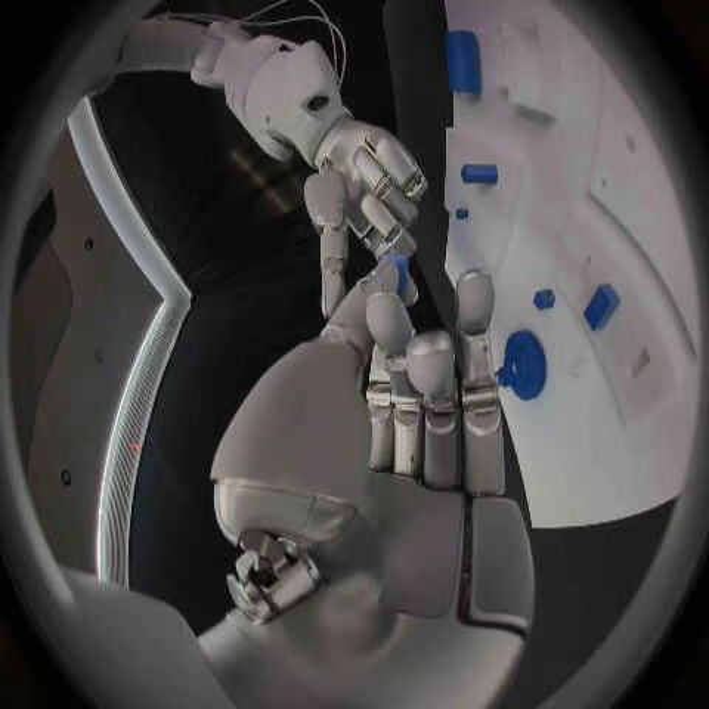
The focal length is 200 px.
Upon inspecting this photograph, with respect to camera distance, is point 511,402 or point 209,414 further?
point 209,414

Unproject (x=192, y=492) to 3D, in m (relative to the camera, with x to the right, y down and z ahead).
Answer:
(-0.733, 0.491, 0.619)

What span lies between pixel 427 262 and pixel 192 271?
146.4 cm

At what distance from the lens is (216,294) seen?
1097 mm

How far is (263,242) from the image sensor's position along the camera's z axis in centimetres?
99.8

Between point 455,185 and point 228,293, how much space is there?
1.27 metres

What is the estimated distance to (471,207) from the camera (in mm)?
207

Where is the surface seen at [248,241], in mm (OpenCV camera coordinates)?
(-628, -526, 978)

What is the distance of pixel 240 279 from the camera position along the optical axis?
108.4 centimetres

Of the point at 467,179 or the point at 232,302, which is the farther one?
the point at 232,302

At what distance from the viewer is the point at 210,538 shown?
1.726 feet

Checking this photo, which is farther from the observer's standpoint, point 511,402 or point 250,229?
point 250,229

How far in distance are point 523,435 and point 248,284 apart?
1.27m

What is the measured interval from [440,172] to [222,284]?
135.7cm

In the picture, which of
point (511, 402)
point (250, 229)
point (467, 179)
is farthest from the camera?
point (250, 229)

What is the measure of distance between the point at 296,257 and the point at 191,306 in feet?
2.93

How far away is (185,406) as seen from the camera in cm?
80.1

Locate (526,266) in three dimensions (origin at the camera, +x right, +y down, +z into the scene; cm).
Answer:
(16.7, -7.0, 14.6)

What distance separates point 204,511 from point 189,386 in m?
0.55

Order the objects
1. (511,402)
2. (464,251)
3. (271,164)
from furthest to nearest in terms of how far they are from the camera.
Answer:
(271,164) → (464,251) → (511,402)

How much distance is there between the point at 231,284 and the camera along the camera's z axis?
1.10 meters

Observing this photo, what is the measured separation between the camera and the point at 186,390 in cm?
84.1

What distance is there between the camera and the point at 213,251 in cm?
98.4
